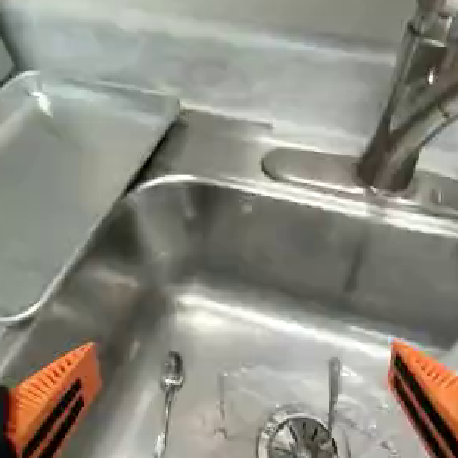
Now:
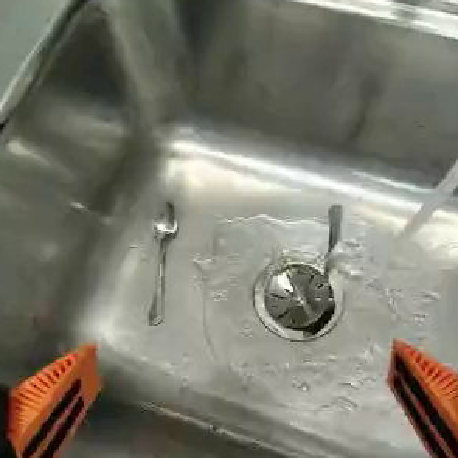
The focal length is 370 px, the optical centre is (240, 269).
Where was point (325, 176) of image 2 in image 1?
[322, 329]
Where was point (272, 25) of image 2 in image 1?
[272, 217]
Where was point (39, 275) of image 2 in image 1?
hidden
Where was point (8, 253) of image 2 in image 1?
hidden
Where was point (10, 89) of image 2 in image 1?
[51, 287]
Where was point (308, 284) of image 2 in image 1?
[312, 439]
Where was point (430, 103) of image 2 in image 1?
[412, 277]
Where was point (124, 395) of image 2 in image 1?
out of view
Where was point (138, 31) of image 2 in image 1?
[160, 218]
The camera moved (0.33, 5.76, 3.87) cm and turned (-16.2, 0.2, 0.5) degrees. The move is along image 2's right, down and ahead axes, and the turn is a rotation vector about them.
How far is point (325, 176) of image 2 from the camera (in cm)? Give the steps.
Match in image 1: (322, 329)
Lens distortion: small
Corrected for the turn = (322, 329) rotated by (16.2, -0.2, -0.5) degrees = (320, 223)
Disparity in y = 223 - 176 = 47 px
Pixels from centre = 223 - 269 = -46 px
Depth = (focal length * move down - pixels from centre * move ahead) / disparity = (370 * 5.76 - (-46) * 3.87) / 47 = (2131.2 - (-178.02)) / 47 = 2309.22 / 47 = 49.1 cm
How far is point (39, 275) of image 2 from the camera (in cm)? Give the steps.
Match in image 1: hidden, so can't triangulate
Estimated depth: about 35.9 cm
